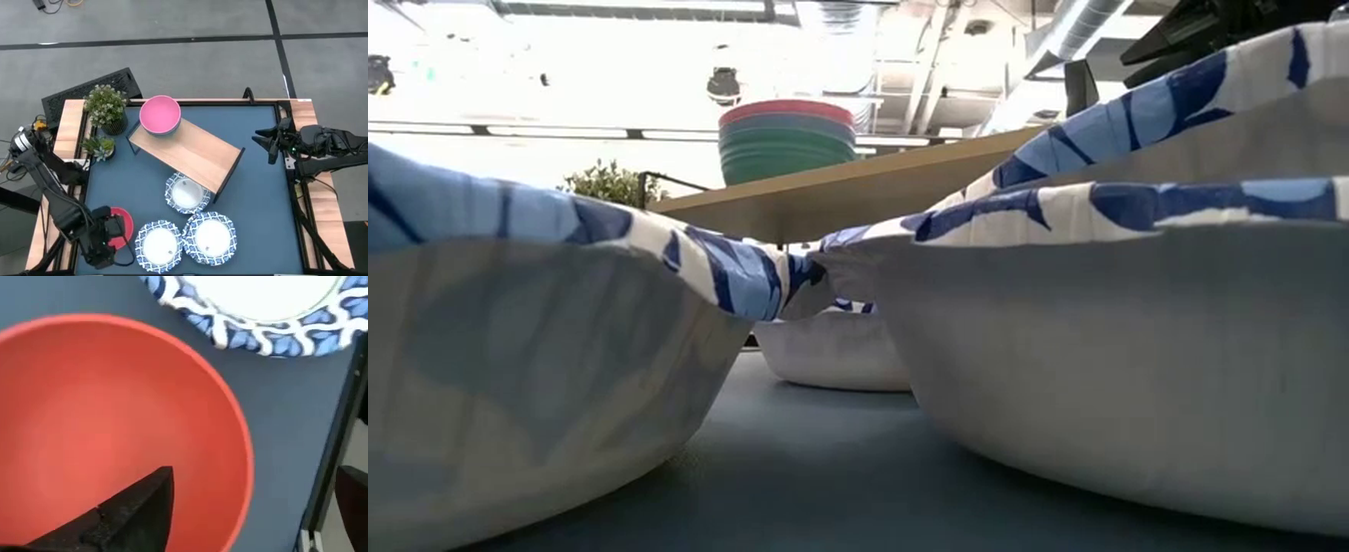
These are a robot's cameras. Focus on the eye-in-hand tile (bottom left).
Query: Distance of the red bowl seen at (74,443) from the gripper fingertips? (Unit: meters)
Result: 0.160 metres
